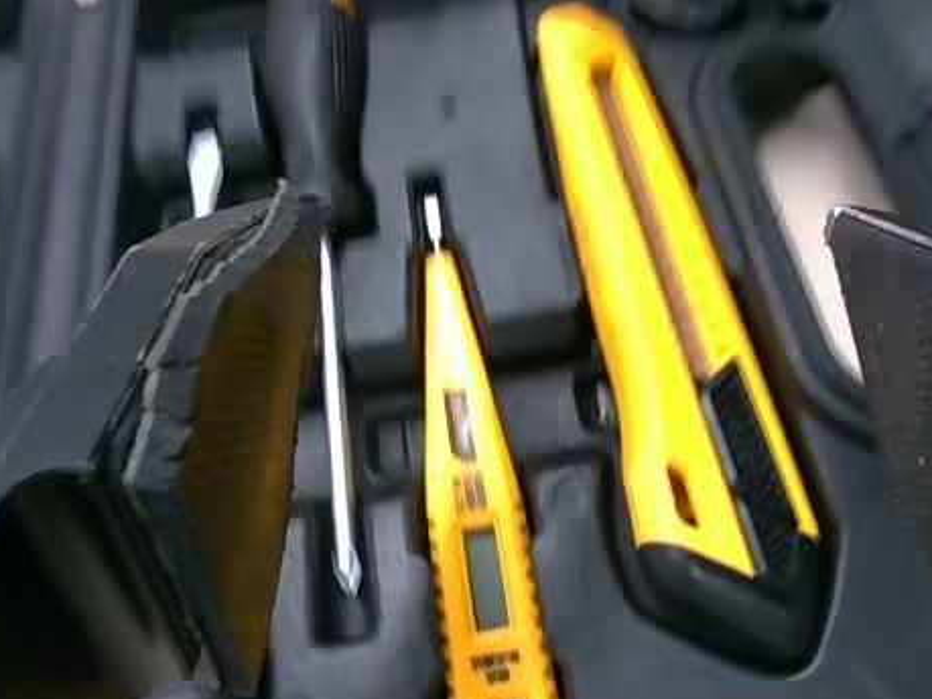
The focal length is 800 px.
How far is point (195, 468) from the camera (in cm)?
6.0
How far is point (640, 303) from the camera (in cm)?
16.0
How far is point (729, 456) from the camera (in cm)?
14.9
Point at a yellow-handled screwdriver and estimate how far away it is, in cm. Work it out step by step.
Location: (488, 602)
Edges: (426, 472), (510, 460)
Size in the image = √((510 − 426)² + (472 − 460)²) = 85 px
Real size ≈ 1.6 cm
Distance from the camera = focal length × real size / size in the image = 800 × 1.6 / 85 = 15.1 cm
